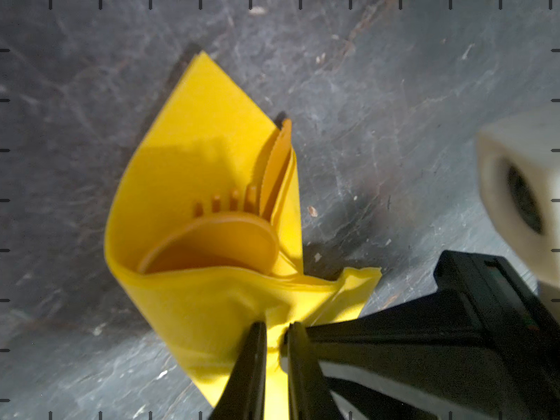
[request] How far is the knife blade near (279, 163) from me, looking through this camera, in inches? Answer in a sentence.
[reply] In this image, the depth of the knife blade near (279, 163) is roughly 3.2 inches.
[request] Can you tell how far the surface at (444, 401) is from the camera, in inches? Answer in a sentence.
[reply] The camera sees the surface at (444, 401) at a depth of 3.0 inches.
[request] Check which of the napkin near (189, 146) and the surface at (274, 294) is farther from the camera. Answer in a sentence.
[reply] In terms of distance to the camera, between the napkin near (189, 146) and the surface at (274, 294) the larger belongs to the surface at (274, 294).
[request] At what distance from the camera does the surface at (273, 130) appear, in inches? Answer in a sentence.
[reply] The distance between the lens and the surface at (273, 130) is 3.0 inches.
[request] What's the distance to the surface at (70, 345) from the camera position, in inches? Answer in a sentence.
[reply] In this image, the depth of the surface at (70, 345) is roughly 2.9 inches.
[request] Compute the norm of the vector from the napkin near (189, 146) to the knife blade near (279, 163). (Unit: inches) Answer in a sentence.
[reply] A straight line from the napkin near (189, 146) to the knife blade near (279, 163) would be 1.2 inches long.
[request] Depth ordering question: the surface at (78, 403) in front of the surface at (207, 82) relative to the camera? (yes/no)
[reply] no
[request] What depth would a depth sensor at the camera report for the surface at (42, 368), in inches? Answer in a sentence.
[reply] The distance from the camera to the surface at (42, 368) is 2.9 inches.
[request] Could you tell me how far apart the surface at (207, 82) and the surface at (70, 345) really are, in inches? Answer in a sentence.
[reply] As the crow flies, the surface at (207, 82) to the surface at (70, 345) is 3.4 inches.
